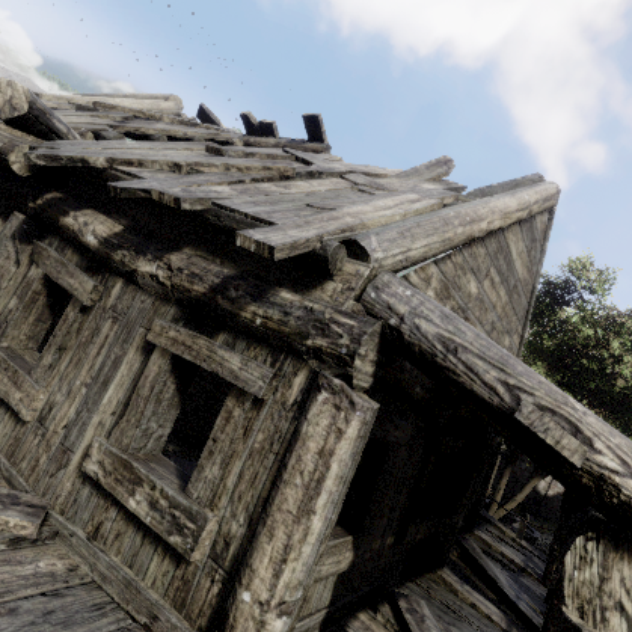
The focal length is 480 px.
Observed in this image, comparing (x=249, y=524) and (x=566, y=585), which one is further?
(x=249, y=524)

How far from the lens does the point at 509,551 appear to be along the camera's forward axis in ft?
34.2

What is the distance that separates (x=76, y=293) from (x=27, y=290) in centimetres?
89

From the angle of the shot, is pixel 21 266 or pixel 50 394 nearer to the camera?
pixel 50 394

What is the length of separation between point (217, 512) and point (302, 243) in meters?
2.05

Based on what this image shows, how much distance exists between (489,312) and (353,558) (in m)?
4.15

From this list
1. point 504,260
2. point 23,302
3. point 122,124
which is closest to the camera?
point 23,302

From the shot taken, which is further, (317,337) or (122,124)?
(122,124)

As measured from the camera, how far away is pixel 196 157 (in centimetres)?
530

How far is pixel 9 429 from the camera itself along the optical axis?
16.2 ft

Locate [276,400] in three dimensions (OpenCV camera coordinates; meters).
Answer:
(-0.28, 0.64, 3.61)

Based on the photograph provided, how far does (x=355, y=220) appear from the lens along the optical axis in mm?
3892

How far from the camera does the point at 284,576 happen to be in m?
3.08

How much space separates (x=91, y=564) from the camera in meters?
3.86

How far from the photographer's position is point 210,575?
3431 millimetres

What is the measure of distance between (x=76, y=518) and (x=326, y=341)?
2.67 metres

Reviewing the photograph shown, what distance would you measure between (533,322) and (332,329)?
19881 millimetres

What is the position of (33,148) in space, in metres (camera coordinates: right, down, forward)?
(-2.86, -1.70, 5.29)

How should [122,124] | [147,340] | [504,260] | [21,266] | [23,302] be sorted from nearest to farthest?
[147,340] < [23,302] < [21,266] < [504,260] < [122,124]

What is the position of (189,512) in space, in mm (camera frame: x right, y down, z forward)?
(-912, 1438, 3540)

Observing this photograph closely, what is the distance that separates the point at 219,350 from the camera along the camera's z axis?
12.6 feet

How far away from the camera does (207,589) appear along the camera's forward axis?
341 cm

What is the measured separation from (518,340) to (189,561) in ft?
24.9
